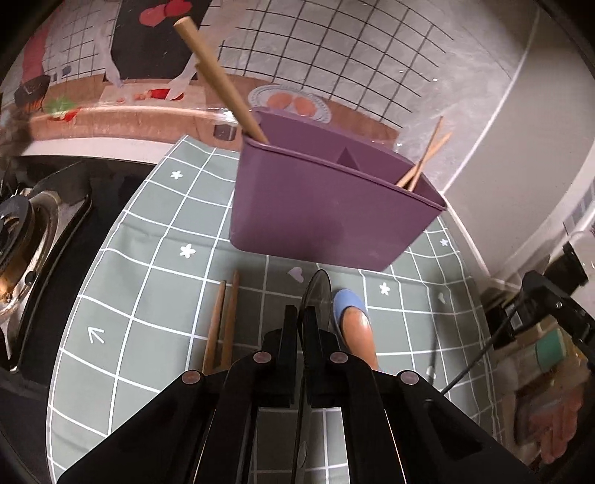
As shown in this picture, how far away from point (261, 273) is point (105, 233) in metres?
0.16

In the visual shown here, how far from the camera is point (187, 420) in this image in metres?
0.04

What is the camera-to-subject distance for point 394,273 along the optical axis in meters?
0.26

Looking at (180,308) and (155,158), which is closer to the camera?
(180,308)

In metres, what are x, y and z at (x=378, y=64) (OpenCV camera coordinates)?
(0.106, -0.250, 0.215)

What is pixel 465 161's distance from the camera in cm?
31.3

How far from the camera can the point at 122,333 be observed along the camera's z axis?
120 mm

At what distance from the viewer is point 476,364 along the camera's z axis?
200 mm

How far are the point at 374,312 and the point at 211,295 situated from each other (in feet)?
0.49

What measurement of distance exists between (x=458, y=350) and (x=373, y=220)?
0.659ft

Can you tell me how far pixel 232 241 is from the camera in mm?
202

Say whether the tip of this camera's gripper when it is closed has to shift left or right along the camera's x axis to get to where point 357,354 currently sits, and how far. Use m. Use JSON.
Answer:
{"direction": "right", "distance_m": 0.046}

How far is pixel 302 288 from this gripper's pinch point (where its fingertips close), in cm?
7.1

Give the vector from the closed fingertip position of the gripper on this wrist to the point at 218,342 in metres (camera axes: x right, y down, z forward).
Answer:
(-0.057, 0.030, 0.017)

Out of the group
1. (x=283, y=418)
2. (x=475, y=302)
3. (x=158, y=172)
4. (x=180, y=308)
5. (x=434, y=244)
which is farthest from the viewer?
(x=434, y=244)

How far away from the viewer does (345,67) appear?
22.3 centimetres

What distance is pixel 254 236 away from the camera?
192 millimetres

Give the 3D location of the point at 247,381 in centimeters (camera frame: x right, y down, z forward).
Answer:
(-1.6, 4.0, 6.2)

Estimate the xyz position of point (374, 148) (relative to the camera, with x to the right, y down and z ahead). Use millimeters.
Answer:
(79, -107, 211)

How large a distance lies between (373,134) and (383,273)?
8.13 inches

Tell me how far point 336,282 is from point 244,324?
98 millimetres

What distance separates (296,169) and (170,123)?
26.0 centimetres

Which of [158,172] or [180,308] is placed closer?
[180,308]

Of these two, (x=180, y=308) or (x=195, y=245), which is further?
(x=195, y=245)

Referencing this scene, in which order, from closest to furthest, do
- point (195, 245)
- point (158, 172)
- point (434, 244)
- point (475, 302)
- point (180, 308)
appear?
1. point (180, 308)
2. point (195, 245)
3. point (158, 172)
4. point (475, 302)
5. point (434, 244)

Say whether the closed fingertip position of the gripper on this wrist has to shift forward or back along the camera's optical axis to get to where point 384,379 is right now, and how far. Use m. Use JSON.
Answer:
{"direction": "back", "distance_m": 0.064}

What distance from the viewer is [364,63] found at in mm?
216
